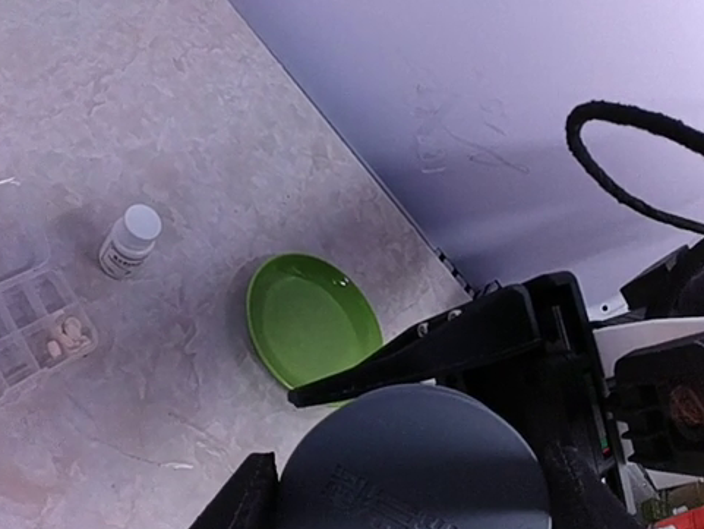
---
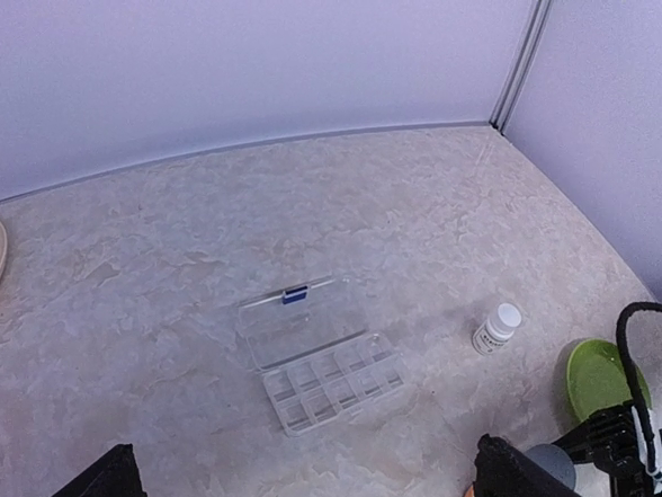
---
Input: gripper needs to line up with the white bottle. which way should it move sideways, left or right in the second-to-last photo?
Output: Left.
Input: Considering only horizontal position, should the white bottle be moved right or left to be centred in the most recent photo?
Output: Left.
